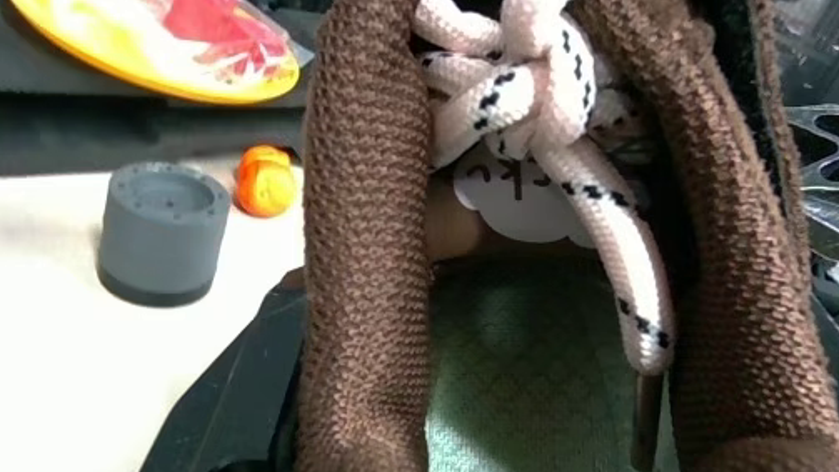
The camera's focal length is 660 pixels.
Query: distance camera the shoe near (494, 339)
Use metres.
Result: 0.093 metres
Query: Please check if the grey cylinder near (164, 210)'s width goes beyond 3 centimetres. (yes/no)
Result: yes
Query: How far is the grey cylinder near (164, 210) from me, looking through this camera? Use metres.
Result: 0.336 metres
